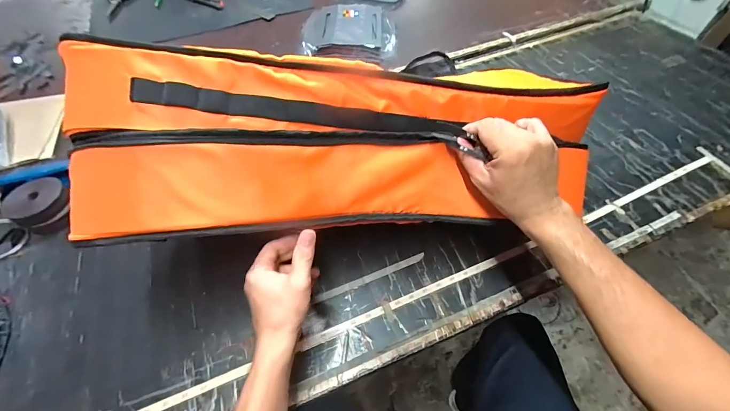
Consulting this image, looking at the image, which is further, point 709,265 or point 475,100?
point 709,265

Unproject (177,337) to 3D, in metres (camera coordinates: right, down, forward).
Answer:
(-0.291, 0.205, 0.507)

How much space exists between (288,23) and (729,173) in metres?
1.123

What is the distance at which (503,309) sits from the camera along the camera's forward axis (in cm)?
51.7

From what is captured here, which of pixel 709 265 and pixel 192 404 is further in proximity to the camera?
pixel 709 265

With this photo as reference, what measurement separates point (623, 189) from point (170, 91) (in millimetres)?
771

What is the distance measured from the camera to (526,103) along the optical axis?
15.97 inches

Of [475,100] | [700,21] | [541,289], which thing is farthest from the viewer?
[700,21]

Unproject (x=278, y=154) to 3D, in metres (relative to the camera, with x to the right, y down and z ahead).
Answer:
(-0.104, -0.060, 0.391)

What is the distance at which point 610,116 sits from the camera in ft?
2.459

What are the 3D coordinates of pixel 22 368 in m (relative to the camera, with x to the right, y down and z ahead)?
(-0.499, 0.237, 0.477)

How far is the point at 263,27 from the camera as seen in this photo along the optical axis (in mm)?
994

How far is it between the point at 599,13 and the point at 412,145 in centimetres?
102.1

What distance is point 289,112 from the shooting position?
1.298 ft

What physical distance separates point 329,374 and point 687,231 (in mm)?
1701

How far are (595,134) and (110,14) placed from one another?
142.2 centimetres

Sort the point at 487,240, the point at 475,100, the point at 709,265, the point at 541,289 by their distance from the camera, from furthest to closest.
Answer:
the point at 709,265
the point at 487,240
the point at 541,289
the point at 475,100

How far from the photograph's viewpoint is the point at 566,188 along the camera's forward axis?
0.483 metres

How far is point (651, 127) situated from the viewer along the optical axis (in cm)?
71.6

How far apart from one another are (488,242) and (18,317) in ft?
2.565

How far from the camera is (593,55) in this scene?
878 mm

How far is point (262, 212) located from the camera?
391mm
